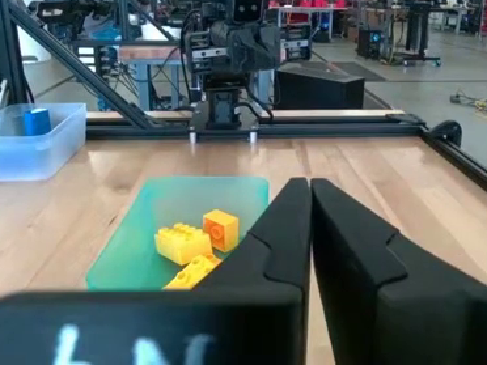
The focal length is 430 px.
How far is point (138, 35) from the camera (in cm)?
228.2
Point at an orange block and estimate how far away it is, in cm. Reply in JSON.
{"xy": [219, 221], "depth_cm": 39.2}
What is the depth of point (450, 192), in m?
0.573
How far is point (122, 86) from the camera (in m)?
2.209
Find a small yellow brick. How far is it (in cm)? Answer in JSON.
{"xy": [181, 241], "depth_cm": 38.7}
